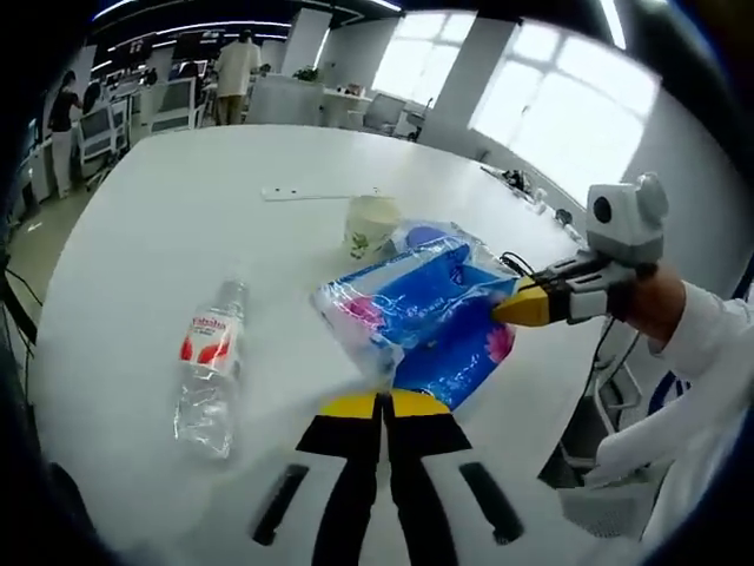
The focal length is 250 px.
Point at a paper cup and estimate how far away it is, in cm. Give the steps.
Position in the image: (365, 209)
Edge pixels: (345, 226), (393, 230)
Apparent size = sqrt((393 - 345)**2 + (230 - 226)**2) = 48 px
Real size ~ 6.2 cm
Distance = focal length * real size / apparent size = 250 * 6.2 / 48 = 32.3 cm
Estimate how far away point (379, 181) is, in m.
0.603
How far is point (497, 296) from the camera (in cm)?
18.0
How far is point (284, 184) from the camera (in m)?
0.447
